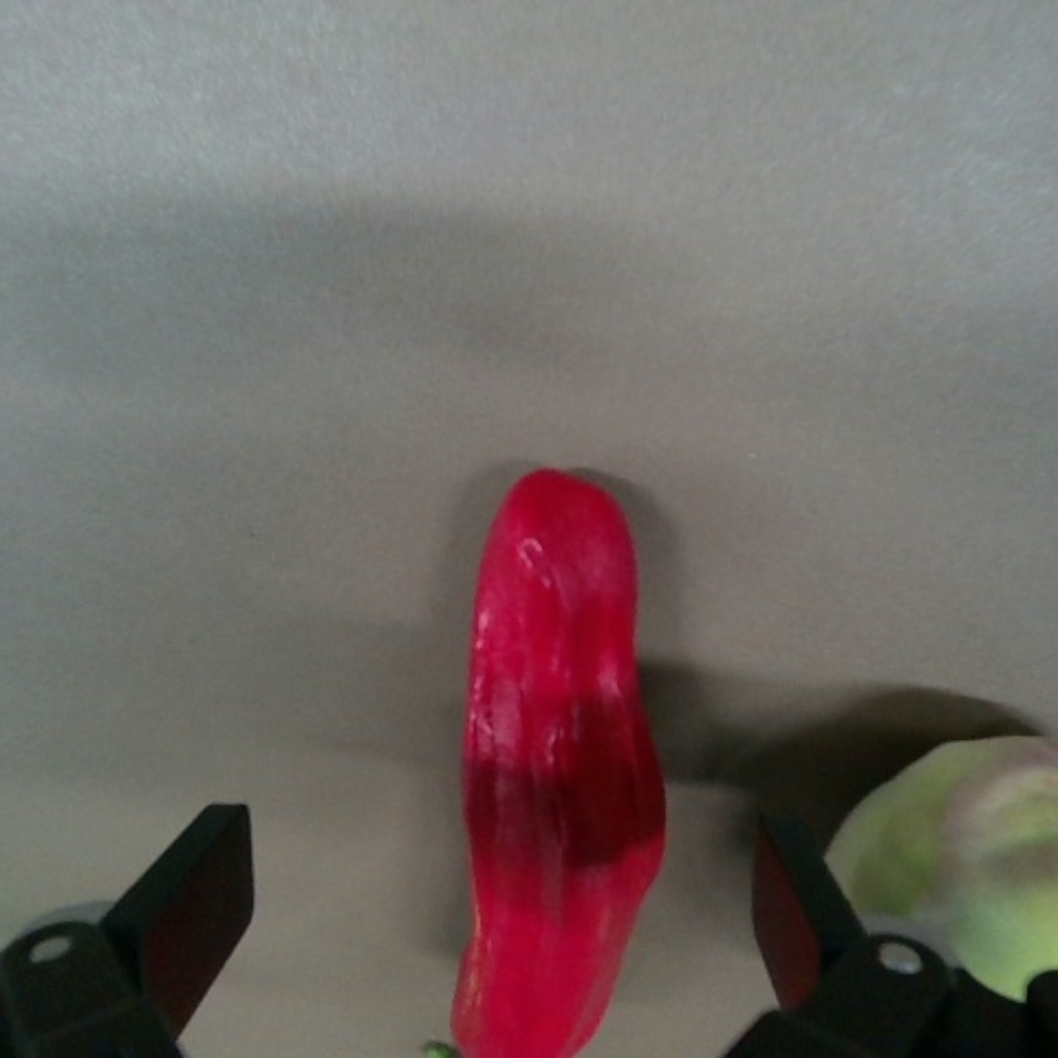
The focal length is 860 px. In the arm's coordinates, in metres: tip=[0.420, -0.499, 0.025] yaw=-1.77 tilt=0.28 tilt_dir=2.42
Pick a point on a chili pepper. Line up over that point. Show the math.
Chili pepper: at (556, 759)
Going straight down, the gripper lands at: (504, 861)
Offset right in the image ≈ 0.010 m
Offset up in the image ≈ 0.021 m
Image right, in the arm's axes = (cos(yaw), sin(yaw)) = (cos(-1.77), sin(-1.77)) = (-0.198, -0.980)
Image up, in the arm's axes = (-sin(yaw), cos(yaw)) = (0.980, -0.198)
Move = offset right * image right + offset up * image up = 0.010 * (-0.198, -0.980) + 0.021 * (0.980, -0.198) = (0.019, -0.014) m
Goal = tip + move = (0.420, -0.499) + (0.019, -0.014) = (0.439, -0.513) m
Distance to move = sqrt(0.019^2 + (-0.014)^2) = 0.024 m
Already lined up (within 0.02 m)? 0.024 >= 0.02, so no
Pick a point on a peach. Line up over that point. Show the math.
Peach: at (1037, 869)
Going straight down, the gripper lands at: (504, 861)
Offset right in the image ≈ 0.088 m
Offset up in the image ≈ 0.019 m
Image right, in the arm's axes = (cos(yaw), sin(yaw)) = (cos(-1.77), sin(-1.77)) = (-0.198, -0.980)
Image up, in the arm's axes = (-sin(yaw), cos(yaw)) = (0.980, -0.198)
Move = offset right * image right + offset up * image up = 0.088 * (-0.198, -0.980) + 0.019 * (0.980, -0.198) = (0.001, -0.090) m
Goal = tip + move = (0.420, -0.499) + (0.001, -0.090) = (0.421, -0.589) m
Distance to move = sqrt(0.001^2 + (-0.090)^2) = 0.090 m
Already lined up (within 0.02 m)? 0.090 >= 0.02, so no
